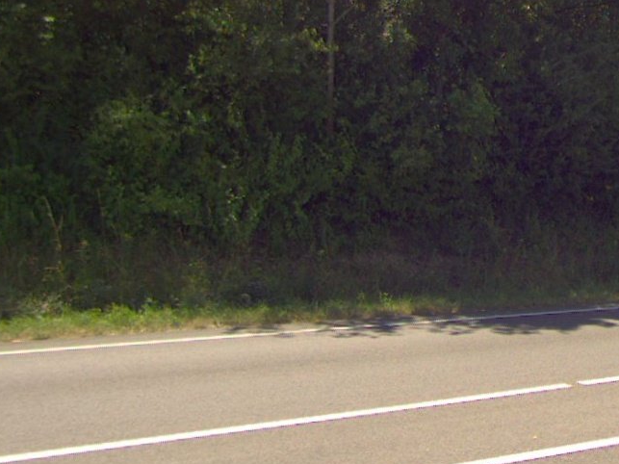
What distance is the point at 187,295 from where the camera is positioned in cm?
1225

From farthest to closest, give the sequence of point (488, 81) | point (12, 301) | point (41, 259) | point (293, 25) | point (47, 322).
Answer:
point (488, 81), point (293, 25), point (41, 259), point (12, 301), point (47, 322)

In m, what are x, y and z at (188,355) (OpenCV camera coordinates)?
(-0.96, 0.99, 8.36)

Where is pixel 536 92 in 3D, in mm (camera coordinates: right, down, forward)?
(3876, -2303, 15900)

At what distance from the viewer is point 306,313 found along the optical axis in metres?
11.1

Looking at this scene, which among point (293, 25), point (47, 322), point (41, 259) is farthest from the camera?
point (293, 25)

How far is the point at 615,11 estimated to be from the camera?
736 inches

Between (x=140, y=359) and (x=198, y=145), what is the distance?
21.3 feet

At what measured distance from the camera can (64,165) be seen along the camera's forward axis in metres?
14.0

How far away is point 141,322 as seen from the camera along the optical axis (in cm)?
1041

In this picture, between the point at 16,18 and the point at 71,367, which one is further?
the point at 16,18

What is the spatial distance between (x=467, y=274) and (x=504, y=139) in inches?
116

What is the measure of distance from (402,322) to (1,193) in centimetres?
604

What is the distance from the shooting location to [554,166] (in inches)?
681

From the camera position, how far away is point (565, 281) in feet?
48.0

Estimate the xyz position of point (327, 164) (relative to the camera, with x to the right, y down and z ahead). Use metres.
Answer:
(0.31, -0.99, 14.61)

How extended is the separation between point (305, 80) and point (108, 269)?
3956 millimetres

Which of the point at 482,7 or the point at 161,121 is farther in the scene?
the point at 482,7

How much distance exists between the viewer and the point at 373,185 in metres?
15.0

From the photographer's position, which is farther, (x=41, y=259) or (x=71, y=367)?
(x=41, y=259)

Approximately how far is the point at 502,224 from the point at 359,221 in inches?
110

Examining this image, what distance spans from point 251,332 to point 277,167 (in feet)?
17.4

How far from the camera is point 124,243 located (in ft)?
43.9
